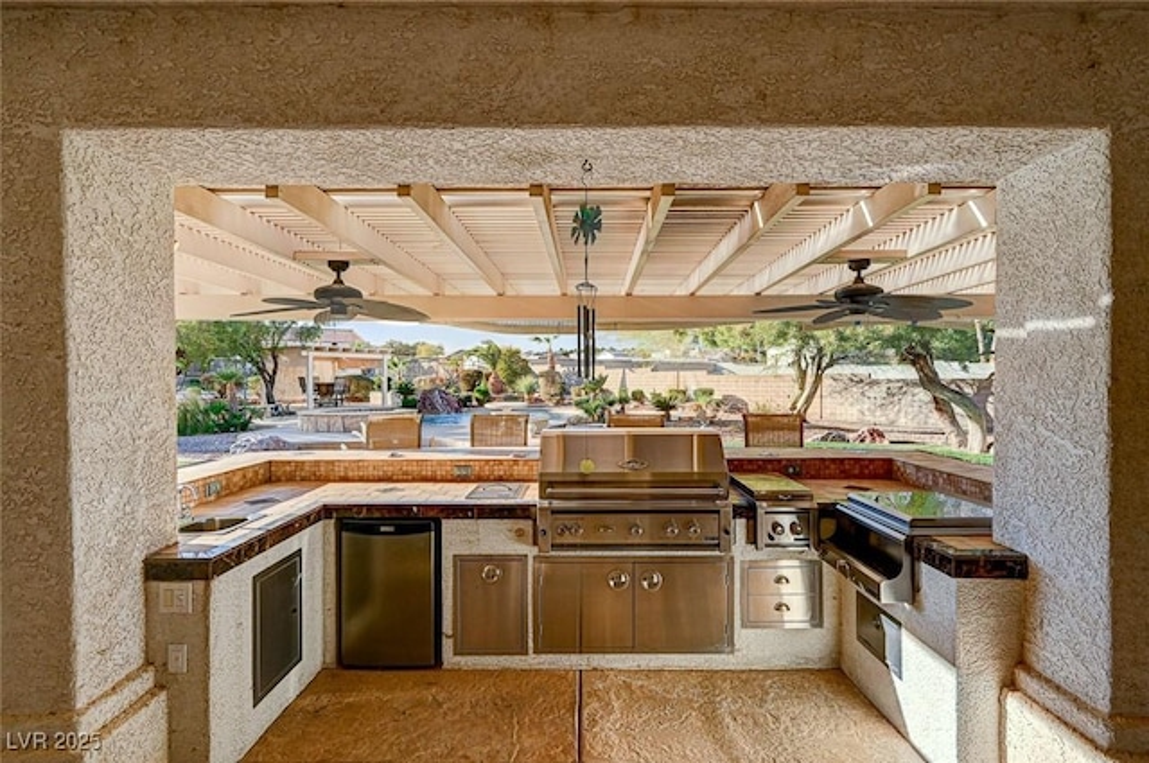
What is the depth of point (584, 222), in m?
3.12
